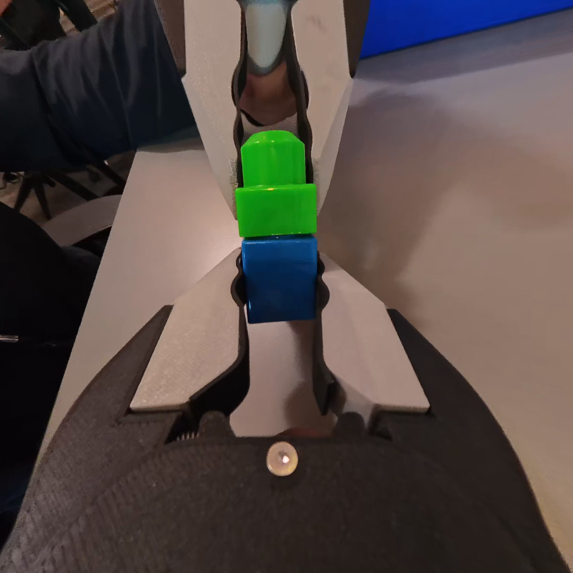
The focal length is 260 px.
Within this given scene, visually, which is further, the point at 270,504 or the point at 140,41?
the point at 140,41

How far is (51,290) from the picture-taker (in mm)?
312

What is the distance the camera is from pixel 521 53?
186mm

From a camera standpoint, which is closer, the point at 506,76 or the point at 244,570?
the point at 244,570

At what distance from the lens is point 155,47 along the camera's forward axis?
21.7 cm

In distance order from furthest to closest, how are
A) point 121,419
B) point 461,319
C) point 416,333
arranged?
point 461,319
point 416,333
point 121,419

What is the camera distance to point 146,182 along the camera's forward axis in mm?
269

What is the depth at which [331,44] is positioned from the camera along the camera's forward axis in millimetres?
116

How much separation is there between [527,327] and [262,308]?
13.1 cm

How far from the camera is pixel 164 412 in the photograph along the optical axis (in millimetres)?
62

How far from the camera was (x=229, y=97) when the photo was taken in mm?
113

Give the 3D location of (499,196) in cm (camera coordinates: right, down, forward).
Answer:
(12.6, -5.4, 15.8)

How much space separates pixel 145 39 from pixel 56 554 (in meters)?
0.318

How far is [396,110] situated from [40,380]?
0.435 m

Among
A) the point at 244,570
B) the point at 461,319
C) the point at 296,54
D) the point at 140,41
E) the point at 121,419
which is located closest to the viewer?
the point at 244,570

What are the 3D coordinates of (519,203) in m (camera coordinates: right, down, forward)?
(0.134, -0.048, 0.154)

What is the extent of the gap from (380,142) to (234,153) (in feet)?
0.443

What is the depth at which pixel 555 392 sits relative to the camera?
0.402ft

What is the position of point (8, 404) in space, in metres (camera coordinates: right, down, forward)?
(-0.279, 0.118, 0.263)

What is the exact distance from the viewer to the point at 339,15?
4.55 inches

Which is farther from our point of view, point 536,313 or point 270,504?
point 536,313

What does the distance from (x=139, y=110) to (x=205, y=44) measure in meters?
0.191

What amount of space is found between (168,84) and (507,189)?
28.3 cm
